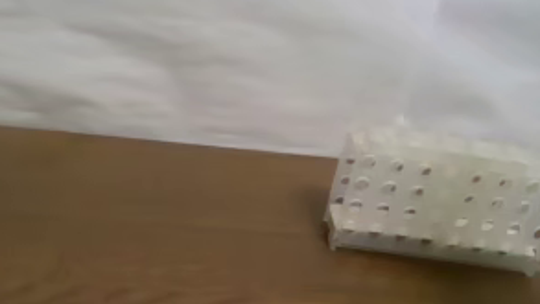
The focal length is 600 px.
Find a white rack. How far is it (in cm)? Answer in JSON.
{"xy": [448, 209], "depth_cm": 48.6}
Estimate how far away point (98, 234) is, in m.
0.462
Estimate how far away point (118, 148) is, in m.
0.604
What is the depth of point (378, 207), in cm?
48.4
